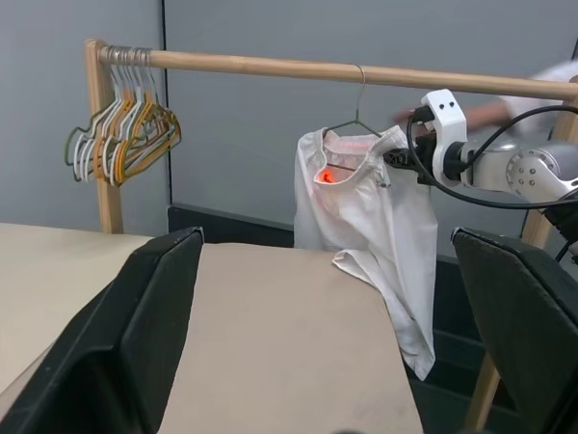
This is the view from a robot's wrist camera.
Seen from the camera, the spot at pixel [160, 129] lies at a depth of 731 mm.
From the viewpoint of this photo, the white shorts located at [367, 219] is 613 mm away.
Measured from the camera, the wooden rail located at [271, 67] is 599 mm away.
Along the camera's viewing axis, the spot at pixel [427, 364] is 566 mm out.
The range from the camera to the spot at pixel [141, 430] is 70 mm.
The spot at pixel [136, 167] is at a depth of 615 mm.
